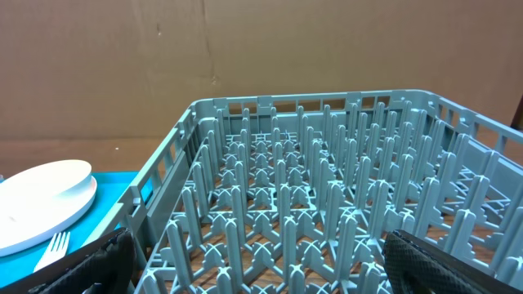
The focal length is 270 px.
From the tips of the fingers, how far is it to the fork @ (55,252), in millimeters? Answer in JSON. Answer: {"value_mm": 347}
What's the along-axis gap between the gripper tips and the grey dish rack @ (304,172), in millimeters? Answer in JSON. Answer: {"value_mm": 311}
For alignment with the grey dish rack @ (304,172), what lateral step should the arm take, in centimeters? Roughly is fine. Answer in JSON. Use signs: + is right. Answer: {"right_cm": 7}
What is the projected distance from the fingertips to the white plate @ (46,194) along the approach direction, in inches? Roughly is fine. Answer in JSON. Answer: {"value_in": 9}
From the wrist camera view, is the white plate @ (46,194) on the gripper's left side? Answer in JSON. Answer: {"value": true}
